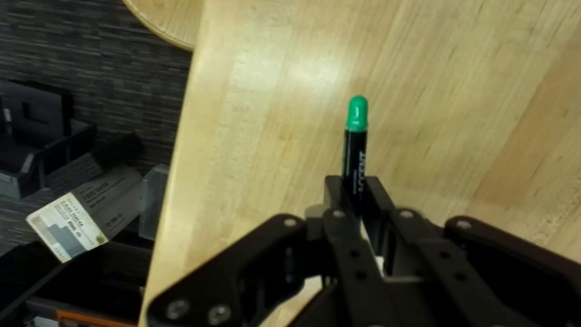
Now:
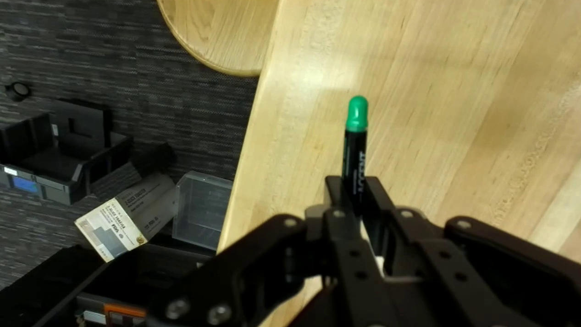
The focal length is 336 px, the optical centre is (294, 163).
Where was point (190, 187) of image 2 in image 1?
[160, 181]
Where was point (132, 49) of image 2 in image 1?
[94, 28]
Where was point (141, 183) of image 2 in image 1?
[102, 176]
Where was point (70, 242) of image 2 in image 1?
[28, 238]
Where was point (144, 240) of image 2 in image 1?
[104, 239]
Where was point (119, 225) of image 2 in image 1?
[77, 222]
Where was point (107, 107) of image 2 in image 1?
[66, 91]
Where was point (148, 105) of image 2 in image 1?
[113, 91]
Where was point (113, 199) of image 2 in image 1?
[70, 193]
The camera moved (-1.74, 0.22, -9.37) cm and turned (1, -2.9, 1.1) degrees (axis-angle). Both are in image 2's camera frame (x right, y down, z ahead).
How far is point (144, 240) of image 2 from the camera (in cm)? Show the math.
Same point in image 1: (104, 239)
Lens distortion: small
Corrected for the turn = (104, 239) rotated by (-1, 2.9, -1.1) degrees = (127, 246)
Parallax in x = 127 - 144 = -17 px
Pixels from centre = 127 - 294 = -167 px
Depth = (focal length * move right - pixels from centre * move ahead) / parallax = (336 * (-1.74) - (-167) * (-9.37)) / (-17) = (-584.64 - 1564.79) / (-17) = -2149.43 / (-17) = 126.4 cm
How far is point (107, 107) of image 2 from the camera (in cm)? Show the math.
Same point in image 1: (66, 91)
Lens distortion: small
Corrected for the turn = (66, 91) rotated by (-1, 2.9, -1.1) degrees = (90, 103)
Parallax in x = 90 - 107 = -17 px
Pixels from centre = 90 - 294 = -204 px
Depth = (focal length * move right - pixels from centre * move ahead) / parallax = (336 * (-1.74) - (-204) * (-9.37)) / (-17) = (-584.64 - 1911.48) / (-17) = -2496.12 / (-17) = 146.8 cm
